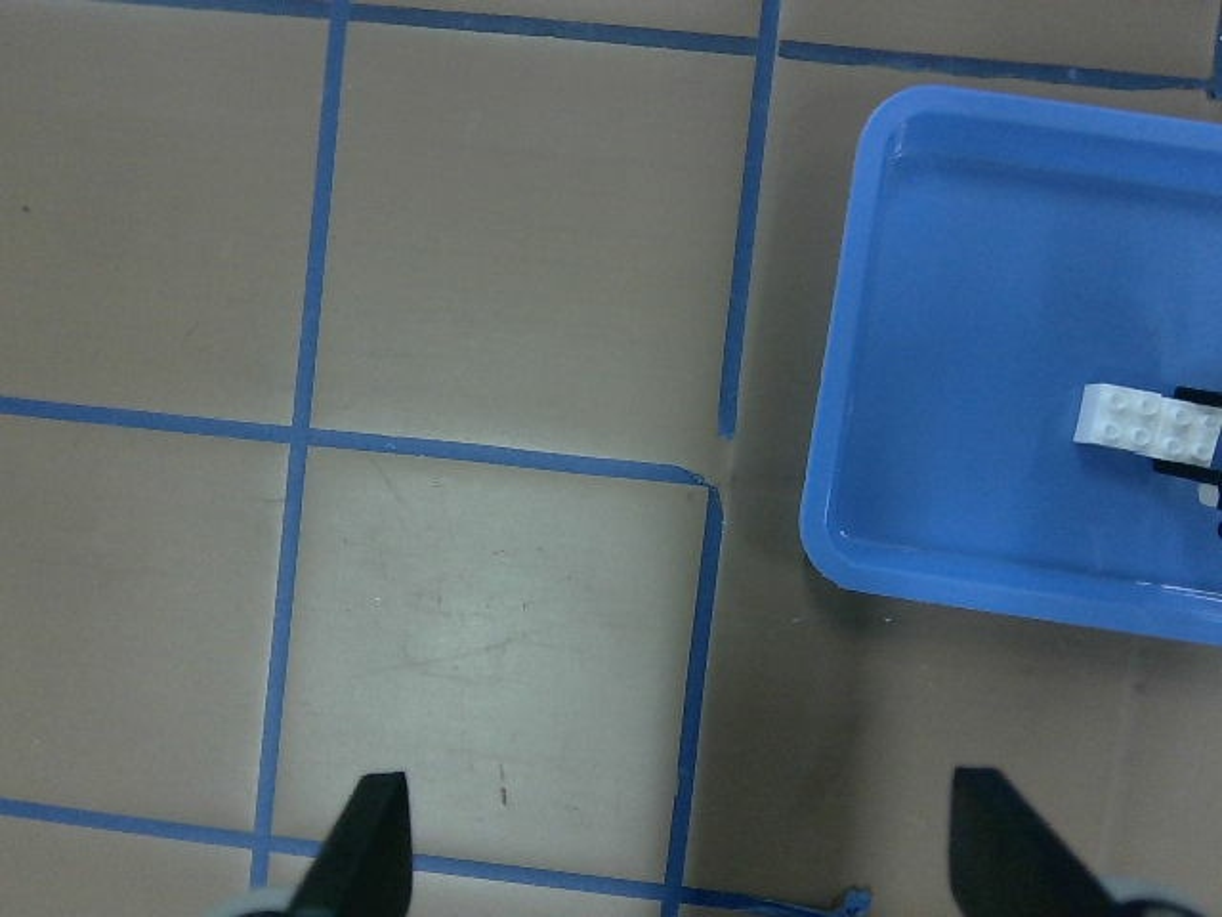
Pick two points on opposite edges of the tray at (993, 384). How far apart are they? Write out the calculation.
Real size ≈ 26.6 cm
Opposite edges: (1005, 613), (1078, 105)
Size in the image = √((1078 - 1005)² + (613 - 105)²) = 513 px
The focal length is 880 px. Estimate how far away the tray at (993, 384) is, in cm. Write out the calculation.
Depth = focal length × real size / size in the image = 880 × 26.6 / 513 = 45.6 cm
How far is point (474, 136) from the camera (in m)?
0.502
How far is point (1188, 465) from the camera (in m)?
0.472
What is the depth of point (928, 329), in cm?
49.0
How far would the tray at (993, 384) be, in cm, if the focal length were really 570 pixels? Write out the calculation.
Depth = focal length × real size / size in the image = 570 × 26.6 / 513 = 29.6 cm
